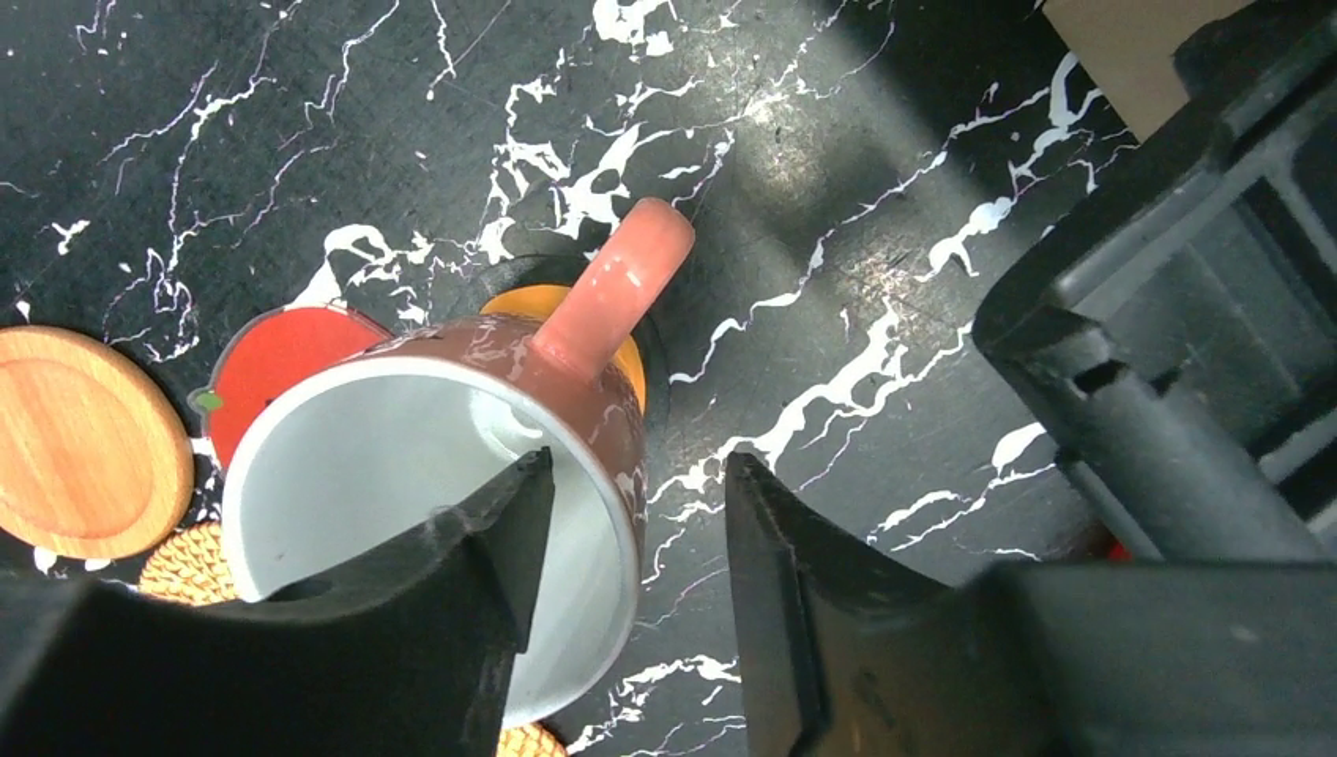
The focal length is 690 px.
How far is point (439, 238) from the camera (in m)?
0.22
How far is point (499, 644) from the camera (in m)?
0.10
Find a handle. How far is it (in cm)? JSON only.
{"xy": [596, 316], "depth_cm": 13.1}
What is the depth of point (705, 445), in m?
0.23
